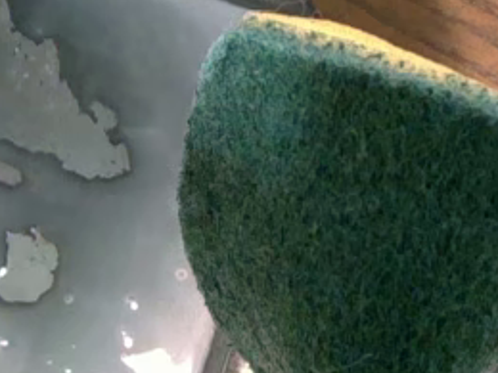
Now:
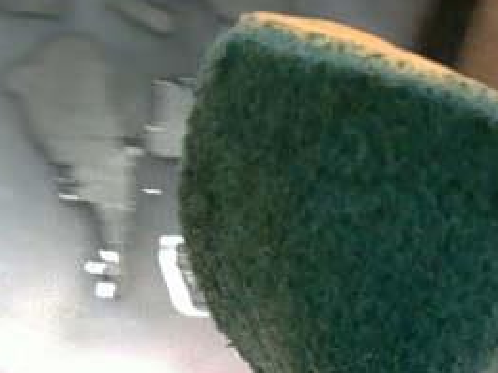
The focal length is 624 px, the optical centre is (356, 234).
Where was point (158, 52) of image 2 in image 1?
[6, 204]
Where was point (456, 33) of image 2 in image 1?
hidden
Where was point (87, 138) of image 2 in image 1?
out of view
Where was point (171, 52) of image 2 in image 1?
[20, 204]
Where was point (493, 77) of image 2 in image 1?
hidden
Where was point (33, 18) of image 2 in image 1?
out of view
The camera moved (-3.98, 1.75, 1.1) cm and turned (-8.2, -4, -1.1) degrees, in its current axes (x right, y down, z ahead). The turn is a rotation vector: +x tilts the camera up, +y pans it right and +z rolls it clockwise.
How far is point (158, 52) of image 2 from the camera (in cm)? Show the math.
In image 1: (6, 204)
Lens distortion: small
With the camera's turn undone = (6, 204) rotated by (8.2, 4, 1.1) degrees = (57, 110)
Disparity in x = 57 - 158 = -101 px
Pixels from centre = 57 - 356 = -299 px
Depth = (focal length * move right - pixels from centre * move ahead) / disparity = (624 * (-3.98) - (-299) * 1.1) / (-101) = (-2483.52 - (-328.9)) / (-101) = -2154.62 / (-101) = 21.3 cm
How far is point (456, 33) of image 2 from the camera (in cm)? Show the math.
In image 1: hidden, so can't triangulate
Depth by eye: about 21.0 cm
